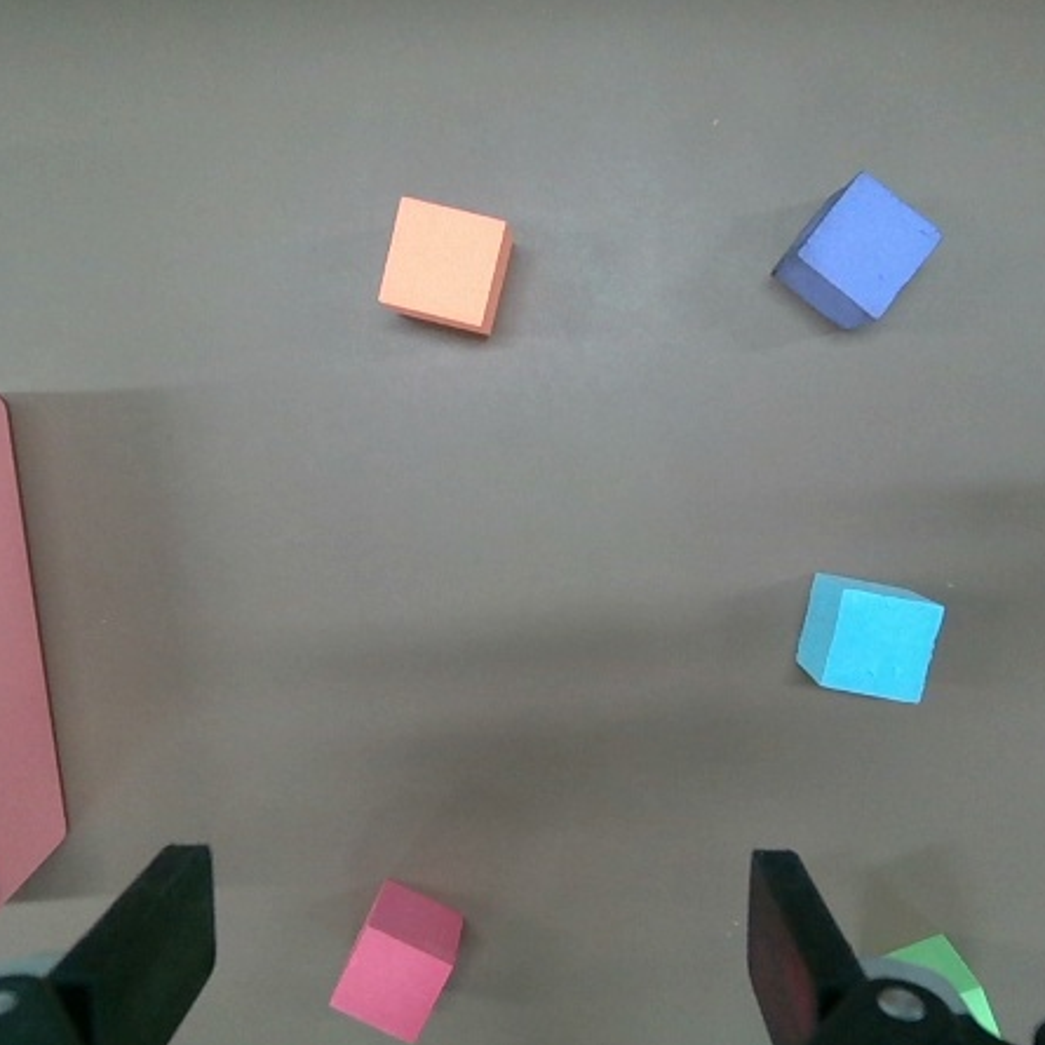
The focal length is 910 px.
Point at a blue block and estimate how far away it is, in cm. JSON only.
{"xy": [860, 247], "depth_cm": 49.7}
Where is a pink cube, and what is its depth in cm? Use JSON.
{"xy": [402, 956], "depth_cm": 54.3}
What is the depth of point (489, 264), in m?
0.498
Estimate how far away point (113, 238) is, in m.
0.562
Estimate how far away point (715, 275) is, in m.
0.558
